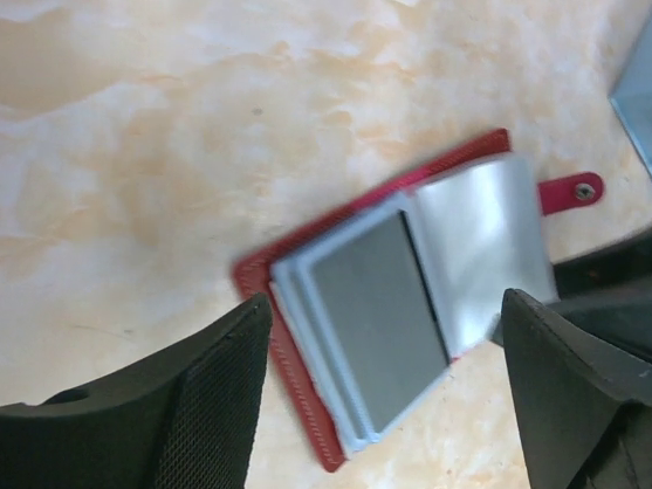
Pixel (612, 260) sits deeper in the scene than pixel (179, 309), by 4.6 cm.
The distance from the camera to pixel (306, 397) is 21.3 cm.
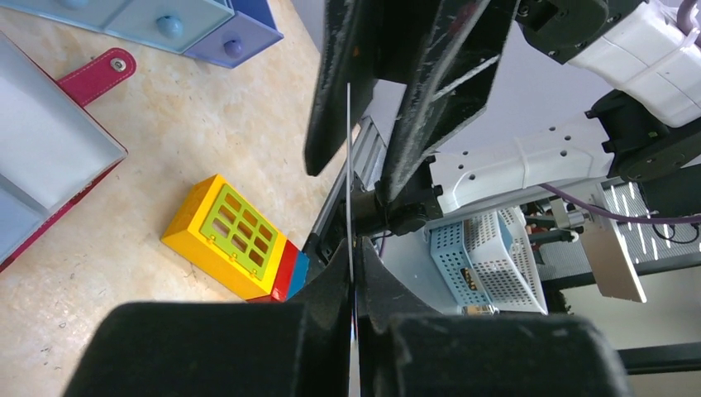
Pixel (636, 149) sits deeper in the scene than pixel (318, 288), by 27.5 cm.
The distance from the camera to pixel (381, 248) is 61.1 cm.
